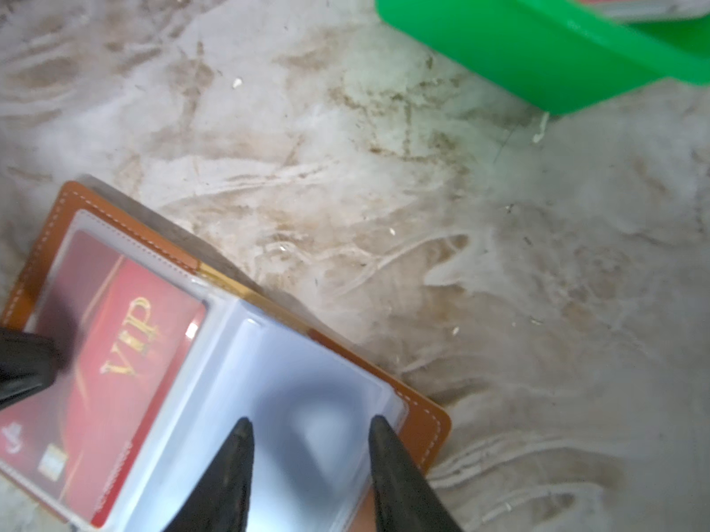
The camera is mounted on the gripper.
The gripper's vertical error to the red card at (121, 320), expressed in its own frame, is 2.5 cm up.
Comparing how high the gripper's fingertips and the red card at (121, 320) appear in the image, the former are lower.
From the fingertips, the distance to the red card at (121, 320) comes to 7.5 cm.
